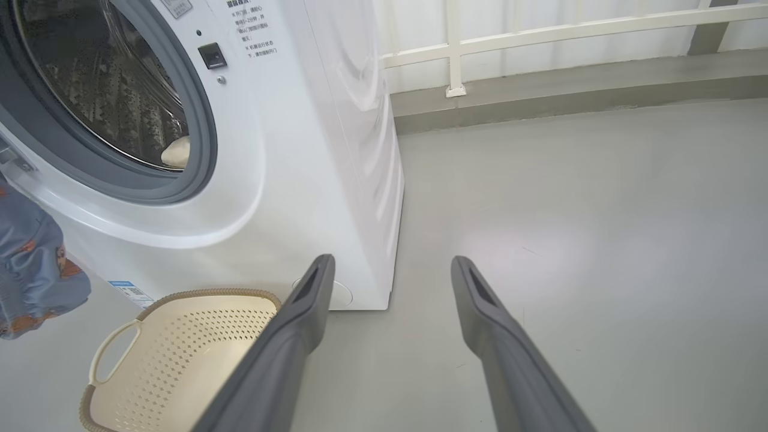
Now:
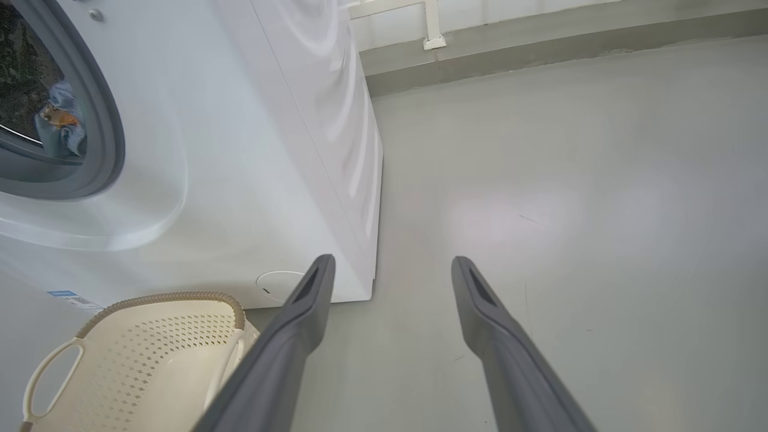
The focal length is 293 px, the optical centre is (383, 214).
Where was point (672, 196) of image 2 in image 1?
[661, 240]
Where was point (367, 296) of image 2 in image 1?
[384, 307]
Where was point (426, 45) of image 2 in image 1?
[448, 93]
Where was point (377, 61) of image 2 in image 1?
[405, 104]
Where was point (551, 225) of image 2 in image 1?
[551, 258]
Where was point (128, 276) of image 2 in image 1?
[185, 272]
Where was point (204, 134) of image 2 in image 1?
[281, 164]
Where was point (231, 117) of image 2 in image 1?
[303, 154]
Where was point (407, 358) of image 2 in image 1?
[416, 363]
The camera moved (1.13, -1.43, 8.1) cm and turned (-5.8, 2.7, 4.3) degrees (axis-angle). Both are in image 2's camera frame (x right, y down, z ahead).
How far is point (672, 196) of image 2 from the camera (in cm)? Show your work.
Match in image 1: (661, 240)
Lens distortion: too large to triangulate
Depth by eye ≈ 46.5 cm
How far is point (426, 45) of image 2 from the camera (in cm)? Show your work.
Match in image 1: (448, 93)
Lens distortion: small
Without the rotation = (448, 93) rotated by (5.8, -2.7, -4.3) degrees = (426, 54)
Disparity in y = 54 − 45 = 9 px, too small to triangulate
Depth by eye ≈ 93.1 cm
